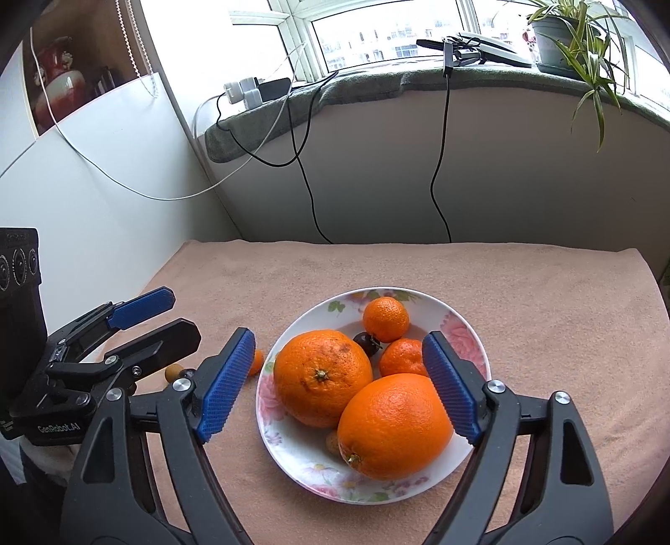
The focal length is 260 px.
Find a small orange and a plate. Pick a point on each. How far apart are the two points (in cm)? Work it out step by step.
Small orange: at (385, 315), depth ~ 18.6 cm
Plate: at (294, 445), depth ~ 15.3 cm
Gap across the image ~ 11.6 cm
Depth gap = 18.6 - 15.3 = 3.3 cm
Total distance = sqrt(gap across the image**2 + depth gap**2) = sqrt(11.6**2 + 3.3**2) = 12.1 cm
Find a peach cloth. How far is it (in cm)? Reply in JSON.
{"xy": [524, 309], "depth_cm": 19.4}
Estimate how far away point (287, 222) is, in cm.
54.1
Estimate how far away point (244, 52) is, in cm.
54.3
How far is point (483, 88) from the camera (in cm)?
24.3
